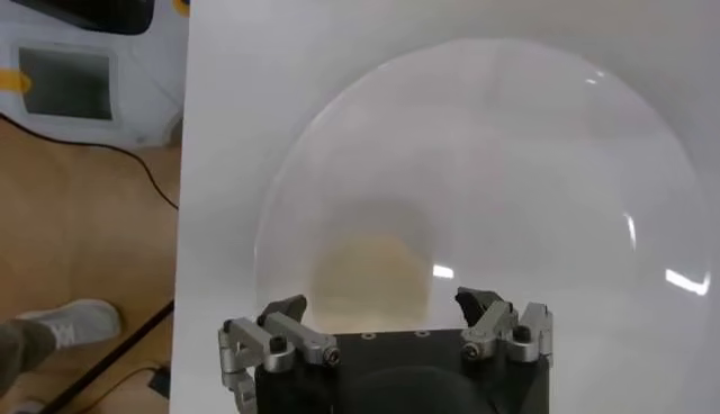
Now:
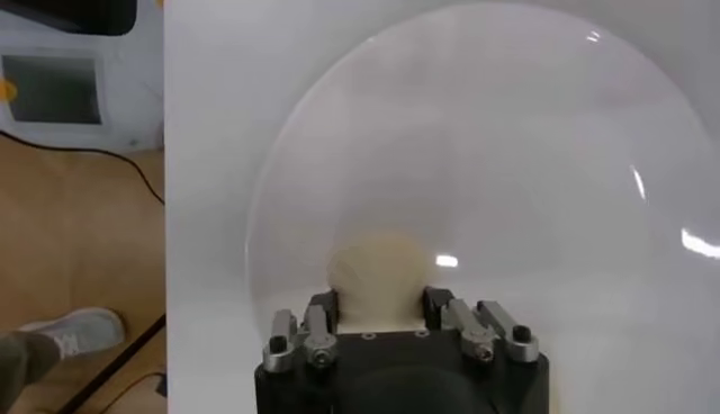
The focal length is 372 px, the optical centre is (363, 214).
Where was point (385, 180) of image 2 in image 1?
[393, 195]
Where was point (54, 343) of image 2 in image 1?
[51, 333]
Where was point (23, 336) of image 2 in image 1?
[20, 325]
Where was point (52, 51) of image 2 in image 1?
[68, 46]
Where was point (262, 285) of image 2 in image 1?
[272, 289]
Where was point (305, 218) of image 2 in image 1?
[316, 228]
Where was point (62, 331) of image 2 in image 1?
[59, 321]
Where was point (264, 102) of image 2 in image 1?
[283, 116]
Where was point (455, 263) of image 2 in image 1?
[451, 274]
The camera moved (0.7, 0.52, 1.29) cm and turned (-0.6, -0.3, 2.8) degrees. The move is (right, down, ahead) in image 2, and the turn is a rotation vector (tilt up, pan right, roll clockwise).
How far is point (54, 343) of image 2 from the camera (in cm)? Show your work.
Match in image 1: (51, 333)
Lens distortion: small
Corrected for the turn = (51, 333) rotated by (0.6, 0.3, -2.8) degrees = (61, 343)
Disparity in x = 61 - 54 = 7 px, too small to triangulate
Depth ≈ 90.3 cm
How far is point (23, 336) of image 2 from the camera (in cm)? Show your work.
Match in image 1: (20, 325)
Lens distortion: small
Corrected for the turn = (20, 325) rotated by (0.6, 0.3, -2.8) degrees = (30, 337)
Disparity in x = 30 - 23 = 7 px, too small to triangulate
Depth ≈ 86.1 cm
